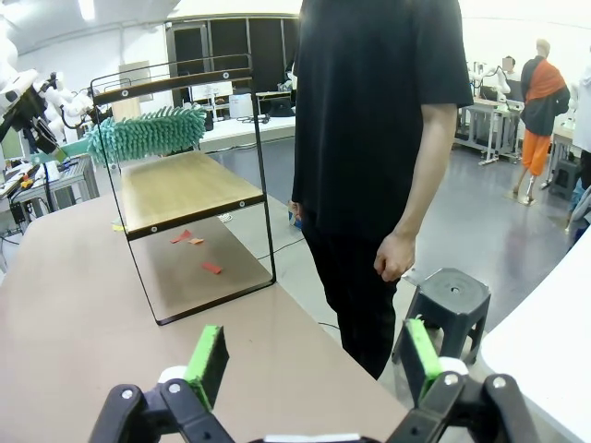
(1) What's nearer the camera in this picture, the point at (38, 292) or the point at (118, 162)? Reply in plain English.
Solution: I'd say the point at (38, 292).
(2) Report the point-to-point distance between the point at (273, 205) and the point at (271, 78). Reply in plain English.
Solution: About 5.04 m.
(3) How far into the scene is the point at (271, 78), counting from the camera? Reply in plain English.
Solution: It's about 6.87 m away.
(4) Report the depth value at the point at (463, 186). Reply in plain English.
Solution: I'd say 3.16 m.
